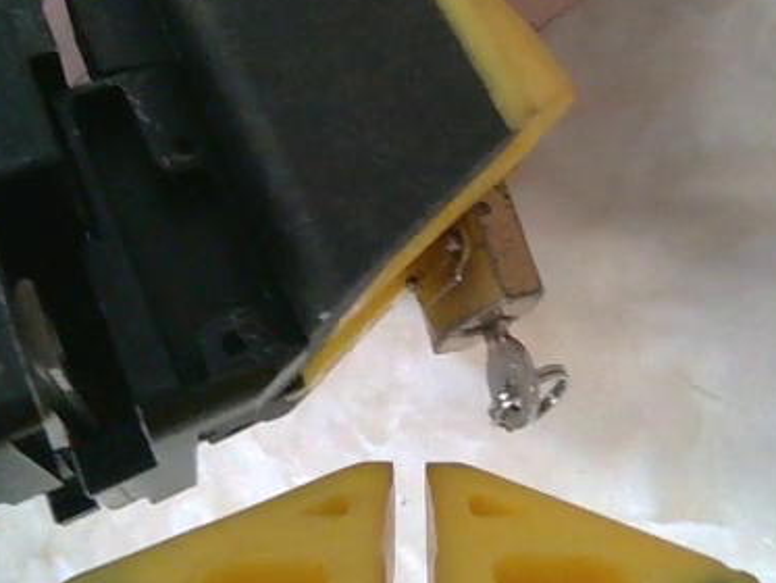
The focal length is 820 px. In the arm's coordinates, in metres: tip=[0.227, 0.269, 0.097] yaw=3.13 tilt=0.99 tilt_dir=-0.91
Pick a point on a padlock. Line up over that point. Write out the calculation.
Padlock: pixel (473, 275)
Spot straight below the gripper: (725, 463)
Error right in the picture ≈ -0.011 m
Error up in the picture ≈ 0.031 m
Picture right, in the arm's axes = (cos(yaw), sin(yaw)) = (cos(3.13), sin(3.13)) = (-1.000, 0.012)
Picture up, in the arm's axes = (-sin(yaw), cos(yaw)) = (-0.012, -1.000)
Move = error right · picture right + error up · picture up = -0.011 · (-1.000, 0.012) + 0.031 · (-0.012, -1.000) = (0.011, -0.031) m
Goal = tip + move = (0.227, 0.269) + (0.011, -0.031) = (0.238, 0.238) m
Length of the move = √(0.011² + (-0.031)²) = 0.033 m
Already lined up (within 0.02 m)? 0.033 ≥ 0.02, so no
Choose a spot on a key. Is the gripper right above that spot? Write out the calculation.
Key: pixel (523, 390)
Spot straight below the gripper: (725, 463)
Error right in the picture ≈ -0.016 m
Error up in the picture ≈ 0.014 m
Picture right, in the arm's axes = (cos(yaw), sin(yaw)) = (cos(3.13), sin(3.13)) = (-1.000, 0.012)
Picture up, in the arm's axes = (-sin(yaw), cos(yaw)) = (-0.012, -1.000)
Move = error right · picture right + error up · picture up = -0.016 · (-1.000, 0.012) + 0.014 · (-0.012, -1.000) = (0.016, -0.014) m
Goal = tip + move = (0.227, 0.269) + (0.016, -0.014) = (0.243, 0.255) m
Length of the move = √(0.016² + (-0.014)²) = 0.021 m
Lined up (within 0.02 m)? 0.021 ≥ 0.02, so no
